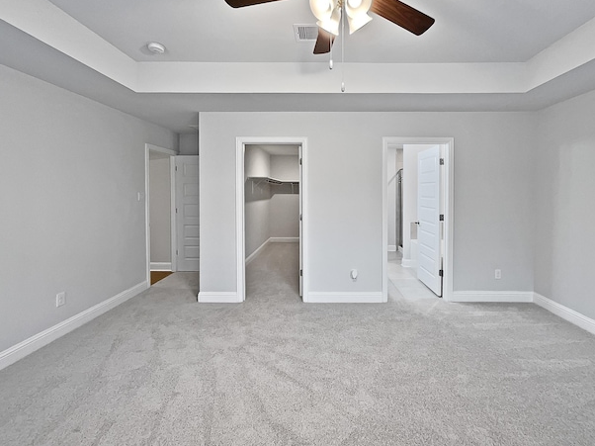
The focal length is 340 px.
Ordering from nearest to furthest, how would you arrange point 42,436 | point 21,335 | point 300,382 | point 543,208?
1. point 42,436
2. point 300,382
3. point 21,335
4. point 543,208

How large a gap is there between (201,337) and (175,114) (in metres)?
2.74

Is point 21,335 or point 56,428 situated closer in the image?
point 56,428

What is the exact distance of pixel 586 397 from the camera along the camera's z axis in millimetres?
2144

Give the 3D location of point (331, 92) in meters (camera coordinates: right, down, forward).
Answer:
(0.33, -1.27, 3.28)

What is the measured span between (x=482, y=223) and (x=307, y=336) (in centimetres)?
257

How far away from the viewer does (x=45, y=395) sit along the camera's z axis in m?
2.21

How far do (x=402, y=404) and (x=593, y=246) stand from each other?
8.44 feet

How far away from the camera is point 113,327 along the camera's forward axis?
337 centimetres

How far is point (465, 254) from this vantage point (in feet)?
13.5

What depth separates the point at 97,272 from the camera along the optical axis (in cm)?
373

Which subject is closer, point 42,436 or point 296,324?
point 42,436

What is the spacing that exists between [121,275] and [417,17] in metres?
4.09

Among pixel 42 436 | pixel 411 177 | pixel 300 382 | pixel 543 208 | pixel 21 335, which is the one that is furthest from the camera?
pixel 411 177

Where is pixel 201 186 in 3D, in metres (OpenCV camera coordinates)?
(-1.17, -0.45, 4.11)

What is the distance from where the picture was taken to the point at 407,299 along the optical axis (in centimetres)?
426

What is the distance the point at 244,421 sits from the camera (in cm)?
194

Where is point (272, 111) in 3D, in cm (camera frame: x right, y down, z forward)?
(-30, -133, 400)

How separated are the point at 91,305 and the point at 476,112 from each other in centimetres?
488

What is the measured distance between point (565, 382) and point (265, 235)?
7198mm

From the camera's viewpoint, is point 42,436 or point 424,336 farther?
point 424,336

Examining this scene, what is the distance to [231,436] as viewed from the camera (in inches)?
71.9

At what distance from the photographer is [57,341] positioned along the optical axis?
305 centimetres
